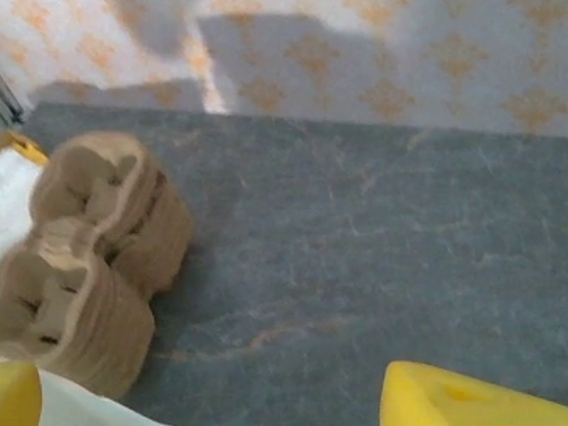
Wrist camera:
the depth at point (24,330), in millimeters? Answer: It's 497mm away.
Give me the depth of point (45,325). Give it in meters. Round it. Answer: 0.50m or so.
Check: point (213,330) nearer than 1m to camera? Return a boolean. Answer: true
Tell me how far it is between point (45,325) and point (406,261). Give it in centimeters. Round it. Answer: 33cm or so.
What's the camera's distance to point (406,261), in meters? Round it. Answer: About 0.59m from the camera.
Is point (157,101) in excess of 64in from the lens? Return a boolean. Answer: false
